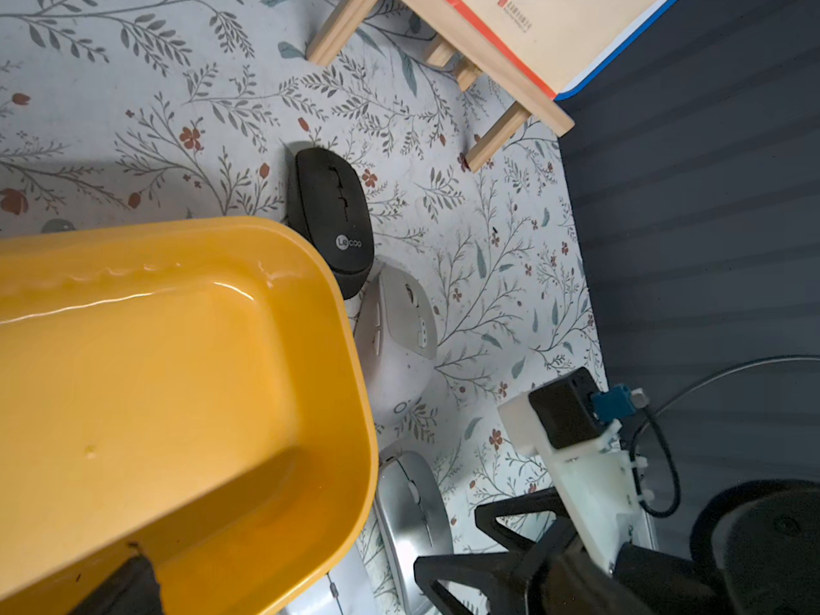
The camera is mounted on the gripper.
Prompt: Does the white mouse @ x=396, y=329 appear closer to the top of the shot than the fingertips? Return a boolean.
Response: True

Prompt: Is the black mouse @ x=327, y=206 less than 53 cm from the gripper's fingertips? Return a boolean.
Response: True

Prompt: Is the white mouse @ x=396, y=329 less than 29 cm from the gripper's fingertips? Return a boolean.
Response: True

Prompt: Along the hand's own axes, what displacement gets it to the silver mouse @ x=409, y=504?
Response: Right by 4.2 cm, then down by 15.0 cm, then forward by 15.6 cm

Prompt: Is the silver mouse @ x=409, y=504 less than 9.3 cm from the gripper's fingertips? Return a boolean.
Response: False

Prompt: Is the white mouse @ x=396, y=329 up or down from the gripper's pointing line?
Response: Down

